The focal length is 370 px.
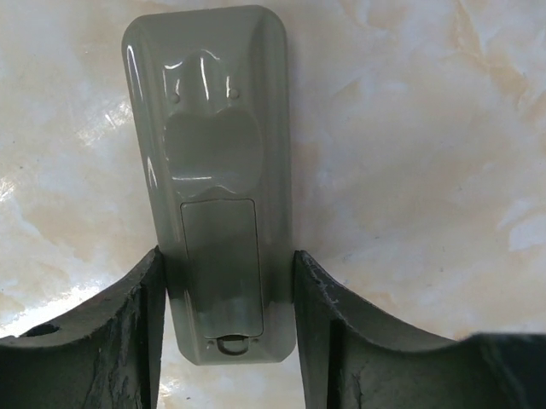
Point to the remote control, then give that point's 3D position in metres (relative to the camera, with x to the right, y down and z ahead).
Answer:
(210, 171), at (-0.020, -0.010, 0.115)

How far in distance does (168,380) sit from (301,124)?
13.7 cm

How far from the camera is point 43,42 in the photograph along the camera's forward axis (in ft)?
0.38

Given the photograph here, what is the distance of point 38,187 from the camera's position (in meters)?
0.13

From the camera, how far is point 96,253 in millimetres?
147

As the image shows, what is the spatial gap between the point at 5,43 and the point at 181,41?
6.4 centimetres

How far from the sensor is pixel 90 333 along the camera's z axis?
0.219 feet

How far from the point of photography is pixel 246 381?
0.18 meters

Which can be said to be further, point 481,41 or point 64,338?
point 481,41

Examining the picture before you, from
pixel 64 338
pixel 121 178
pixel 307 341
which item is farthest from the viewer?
pixel 121 178

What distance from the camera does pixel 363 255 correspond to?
154 millimetres

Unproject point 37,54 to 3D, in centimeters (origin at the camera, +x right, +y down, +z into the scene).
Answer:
(-7.9, -5.0, 11.7)

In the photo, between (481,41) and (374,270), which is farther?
(374,270)

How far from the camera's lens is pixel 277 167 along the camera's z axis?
0.395 feet

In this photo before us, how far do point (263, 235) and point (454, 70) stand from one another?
8.5 centimetres

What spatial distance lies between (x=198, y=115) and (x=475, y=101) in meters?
0.10

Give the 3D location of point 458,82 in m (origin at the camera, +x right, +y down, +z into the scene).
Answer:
(0.063, -0.041, 0.130)

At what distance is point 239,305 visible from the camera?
133 mm
